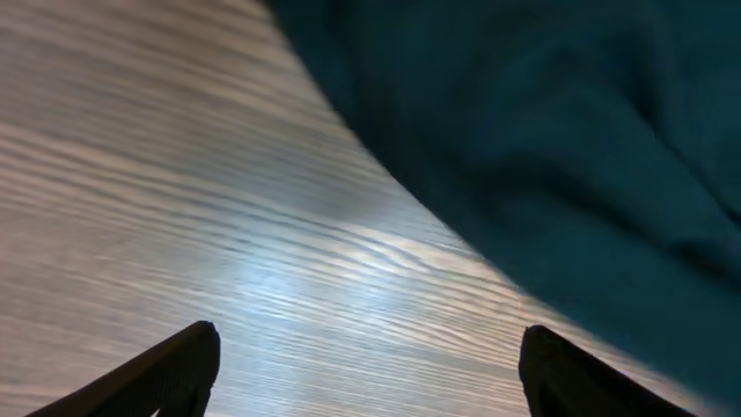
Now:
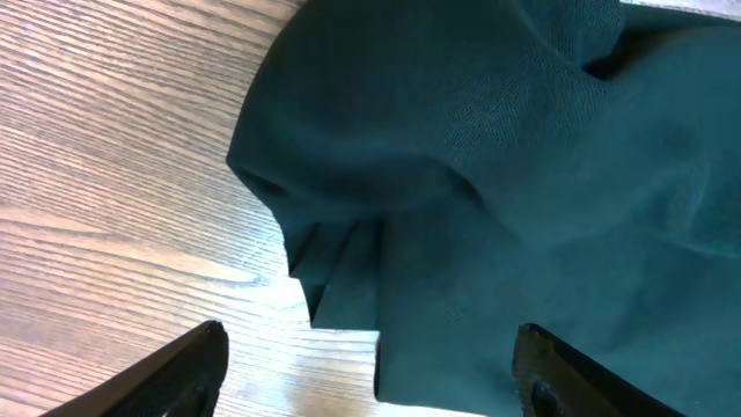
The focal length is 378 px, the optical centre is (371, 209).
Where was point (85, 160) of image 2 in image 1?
[111, 345]
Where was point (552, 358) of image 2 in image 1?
on the gripper
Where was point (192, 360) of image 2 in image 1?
on the gripper
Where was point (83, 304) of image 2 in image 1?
out of view
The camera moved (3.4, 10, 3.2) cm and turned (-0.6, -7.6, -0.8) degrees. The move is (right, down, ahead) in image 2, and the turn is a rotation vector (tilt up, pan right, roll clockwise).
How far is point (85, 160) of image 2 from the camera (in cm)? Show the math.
Match in image 1: (111, 345)
Lens distortion: small
Without the rotation = (111, 345) rotated by (0.6, 7.6, 0.8) degrees = (178, 327)
Disparity in y = 327 - 160 = 167 px
Pixels from centre = 327 - 209 = 118 px
Depth = (focal length · move down - pixels from centre · move ahead) / disparity = (378 · 10 - 118 · 3.2) / 167 = (3780 - 377.6) / 167 = 3402.4 / 167 = 20.4 cm
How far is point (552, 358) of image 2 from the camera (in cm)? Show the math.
Match in image 1: it moves with the camera, so can't triangulate
Depth ≈ 7.6 cm
